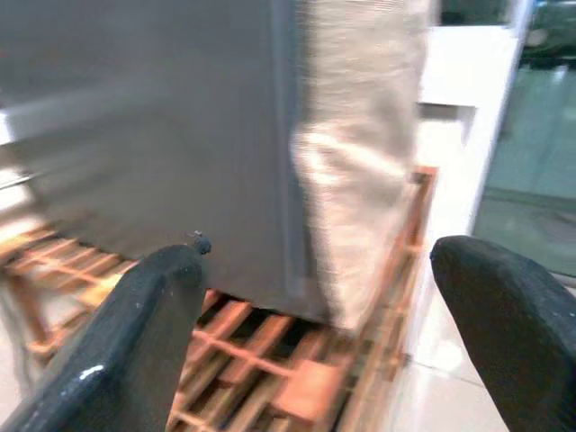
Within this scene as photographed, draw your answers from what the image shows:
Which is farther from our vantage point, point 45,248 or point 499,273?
point 45,248

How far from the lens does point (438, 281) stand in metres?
0.099

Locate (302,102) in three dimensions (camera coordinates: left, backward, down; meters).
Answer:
(-0.005, -0.224, -0.073)

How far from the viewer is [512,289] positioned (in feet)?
0.227

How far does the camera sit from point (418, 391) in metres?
0.899

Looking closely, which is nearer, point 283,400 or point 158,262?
point 158,262

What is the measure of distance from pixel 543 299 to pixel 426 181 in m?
0.593

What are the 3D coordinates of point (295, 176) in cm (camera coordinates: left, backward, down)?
(-0.1, -25.0, -3.0)

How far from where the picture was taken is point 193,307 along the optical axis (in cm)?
9.1

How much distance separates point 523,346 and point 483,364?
1.5 centimetres

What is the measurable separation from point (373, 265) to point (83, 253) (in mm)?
333

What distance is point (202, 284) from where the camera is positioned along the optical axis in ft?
0.316

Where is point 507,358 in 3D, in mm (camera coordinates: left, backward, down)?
(-41, -70, 26)

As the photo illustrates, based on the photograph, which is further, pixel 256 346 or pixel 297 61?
pixel 256 346

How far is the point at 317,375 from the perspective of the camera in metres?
0.309

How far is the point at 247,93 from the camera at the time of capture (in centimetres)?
23.3

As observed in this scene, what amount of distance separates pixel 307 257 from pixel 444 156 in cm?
45.7

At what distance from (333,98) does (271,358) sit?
0.773 ft

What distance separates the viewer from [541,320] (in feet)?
0.203

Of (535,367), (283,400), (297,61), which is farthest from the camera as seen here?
(283,400)

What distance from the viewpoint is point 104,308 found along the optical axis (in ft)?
0.211

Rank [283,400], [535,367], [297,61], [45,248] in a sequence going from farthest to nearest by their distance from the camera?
[45,248] → [283,400] → [297,61] → [535,367]

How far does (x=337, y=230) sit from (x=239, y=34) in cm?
14.2
